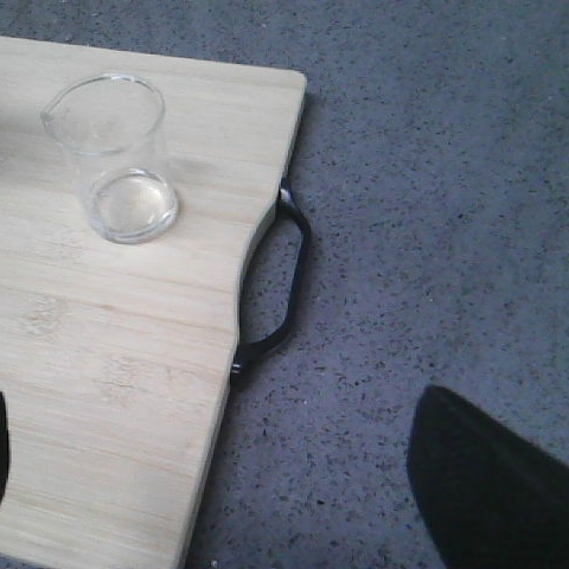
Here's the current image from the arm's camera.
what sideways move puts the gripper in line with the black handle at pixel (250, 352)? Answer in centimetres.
right by 1.4
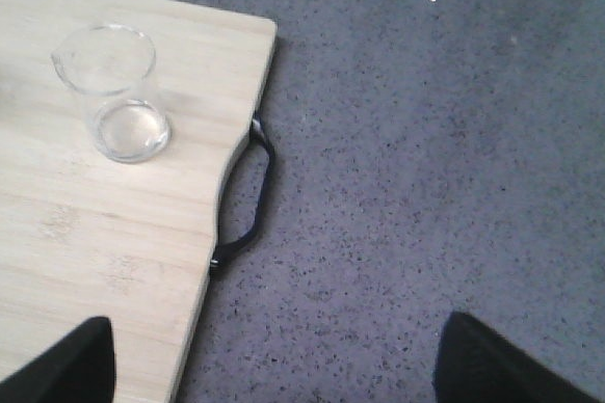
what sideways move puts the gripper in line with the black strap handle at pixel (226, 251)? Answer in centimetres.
left by 3.0
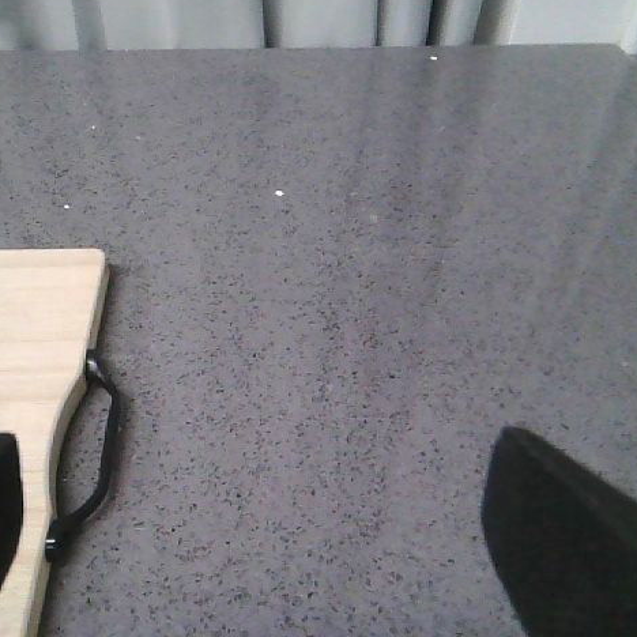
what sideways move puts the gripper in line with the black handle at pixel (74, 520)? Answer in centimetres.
left by 8.2
